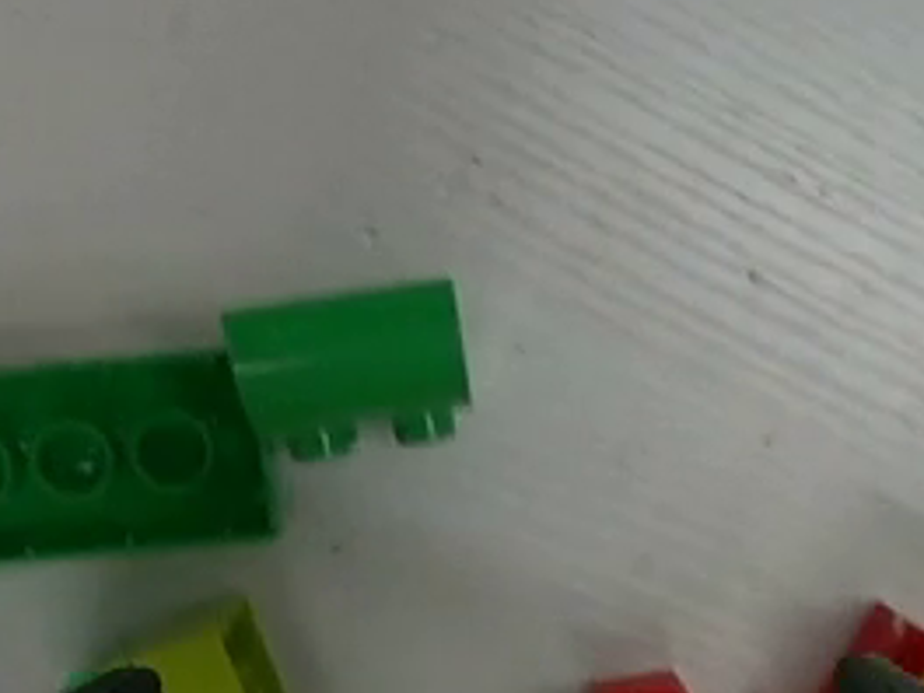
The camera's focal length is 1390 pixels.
Input: A horizontal line sweeps up the photo from the bottom edge. Which of the small green brick at (348, 355) or the long green brick at (68, 463) does it touch first?
Output: The long green brick.
Input: In a mirror-image copy of this photo, is the small green brick at (348, 355) to the right or left of the long green brick at (68, 463)?
Output: Left.
Input: If you rotated the image a half turn, which side of the long green brick at (68, 463) would the small green brick at (348, 355) be on, left or right?
Output: Left.
Input: If you read the image row by row starting at the bottom edge, which of the small green brick at (348, 355) or the long green brick at (68, 463) comes up first?
Output: The long green brick.
